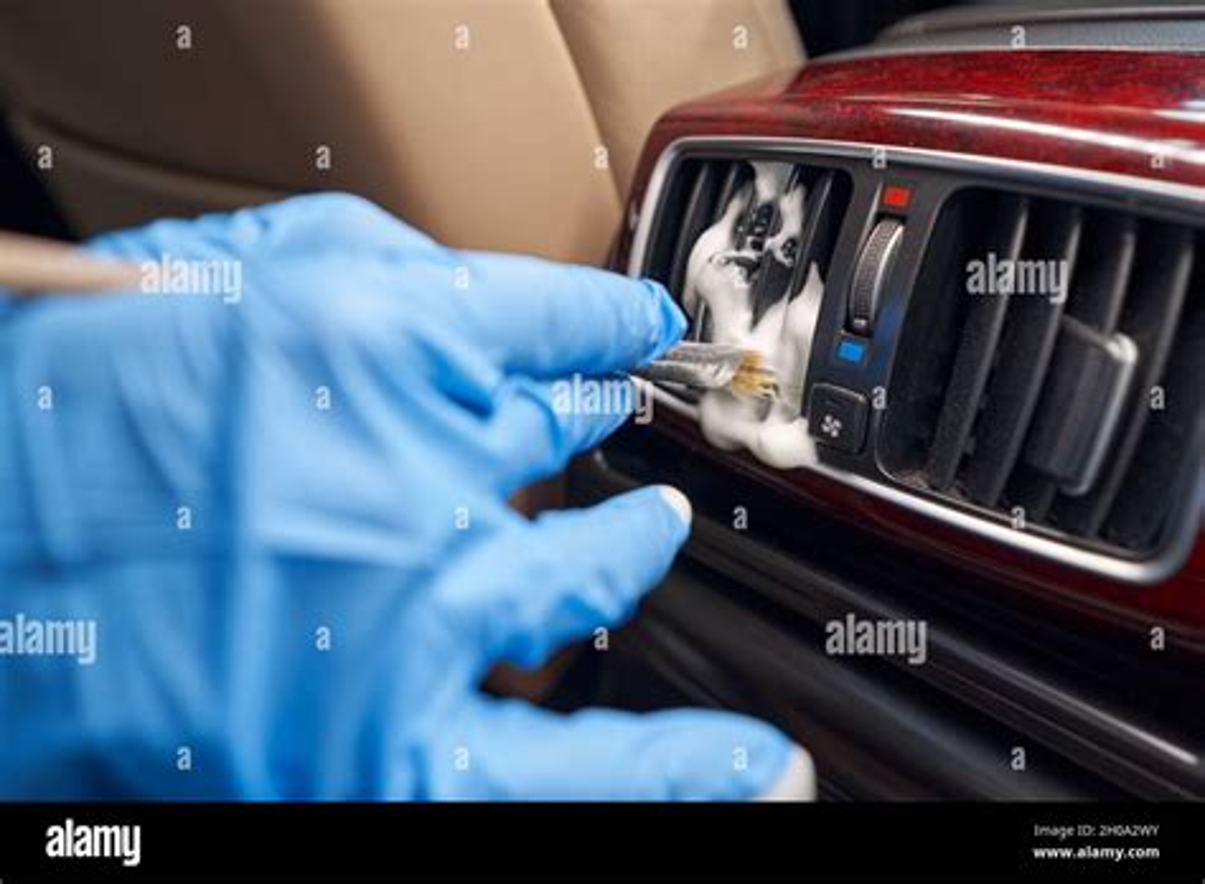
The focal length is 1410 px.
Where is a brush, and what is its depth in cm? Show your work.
Position in the image: (715, 369)
Opposite edges: (636, 369), (776, 377)
Size in pixels = √((776 - 636)² + (377 - 369)²) = 140 px
True size ≈ 2.9 cm
Distance = focal length · true size / size in pixels = 1410 · 2.9 / 140 = 29.2 cm
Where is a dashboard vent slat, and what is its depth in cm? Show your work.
Position in the image: (1152, 356)
Opposite edges: (1089, 532), (1178, 227)
Size in pixels = √((1178 - 1089)² + (532 - 227)²) = 318 px
True size ≈ 5.5 cm
Distance = focal length · true size / size in pixels = 1410 · 5.5 / 318 = 24.4 cm
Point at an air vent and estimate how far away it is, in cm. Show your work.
Position in the image: (751, 224)
Opposite edges: (649, 242), (845, 209)
Size in pixels = √((845 - 649)² + (242 - 209)²) = 199 px
True size ≈ 4.3 cm
Distance = focal length · true size / size in pixels = 1410 · 4.3 / 199 = 30.5 cm
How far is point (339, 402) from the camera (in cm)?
22.0
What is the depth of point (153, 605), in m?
0.21
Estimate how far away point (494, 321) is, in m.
0.23
